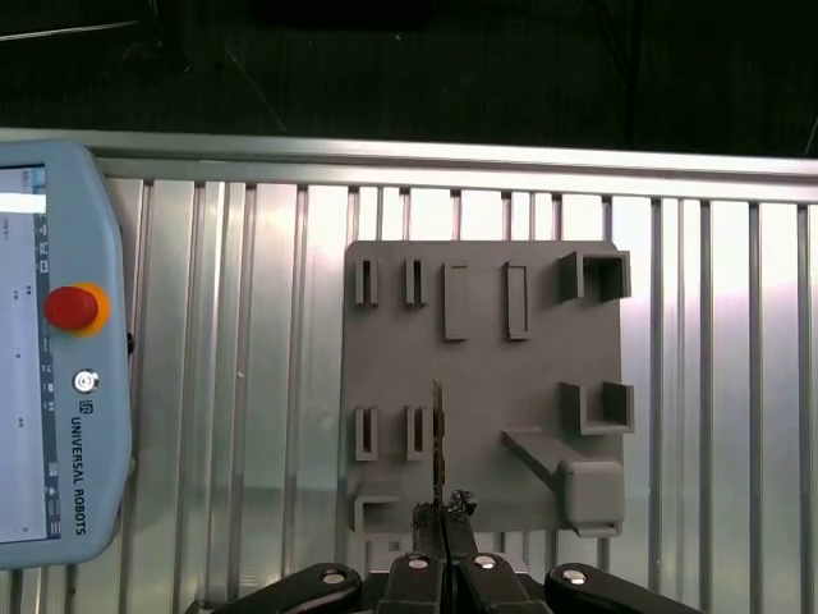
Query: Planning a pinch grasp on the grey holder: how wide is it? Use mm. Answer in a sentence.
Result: To fit around the grey holder, the fingers should spread 204 mm.
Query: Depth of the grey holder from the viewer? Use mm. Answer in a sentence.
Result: The camera is separated from the grey holder by 372 mm.
